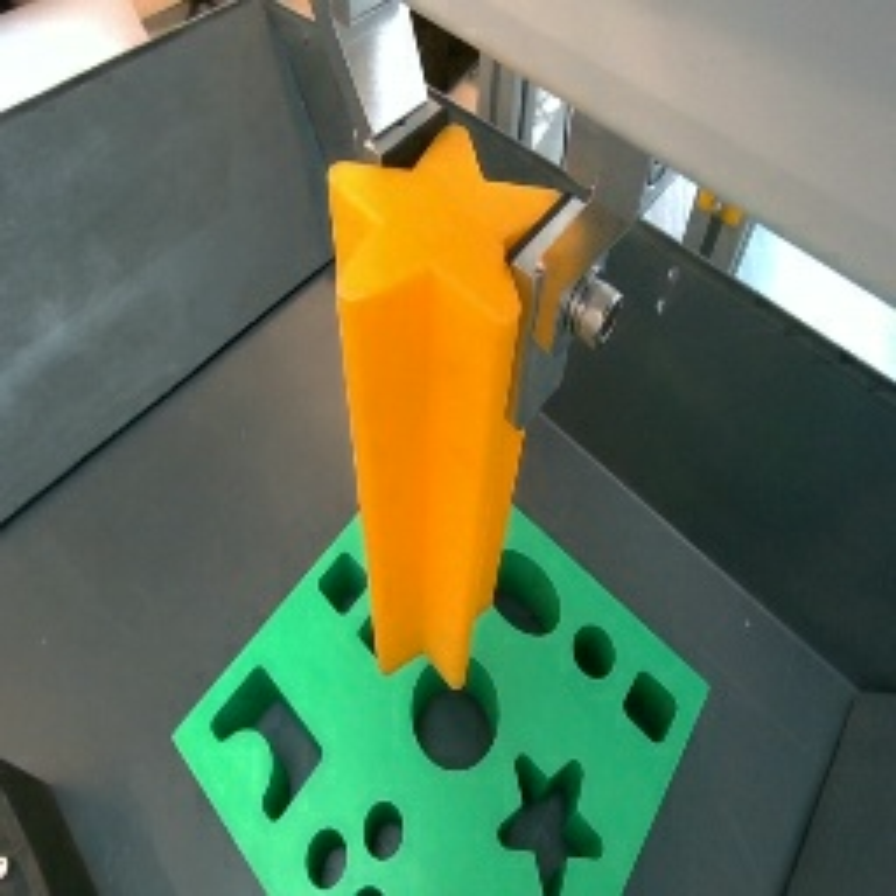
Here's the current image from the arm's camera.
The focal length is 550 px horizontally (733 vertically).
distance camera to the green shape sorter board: 31.7 cm
